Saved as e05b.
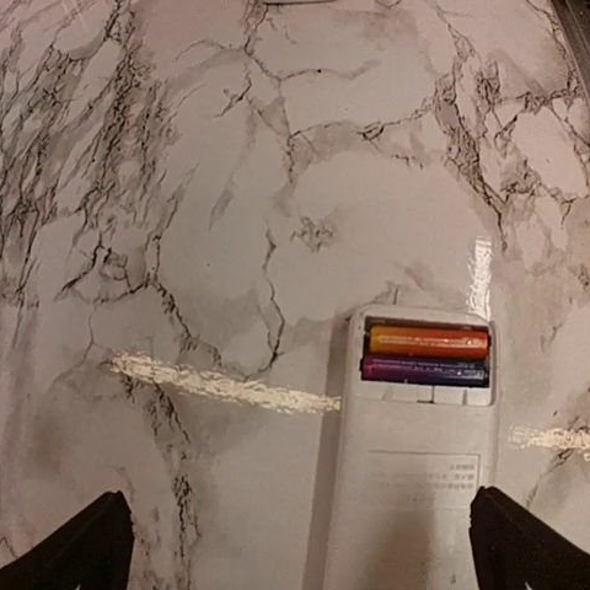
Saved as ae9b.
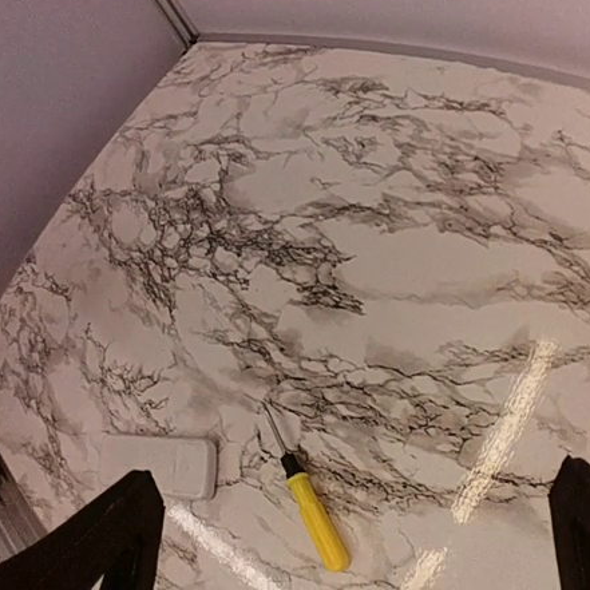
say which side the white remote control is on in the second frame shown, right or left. left
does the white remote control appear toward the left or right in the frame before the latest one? right
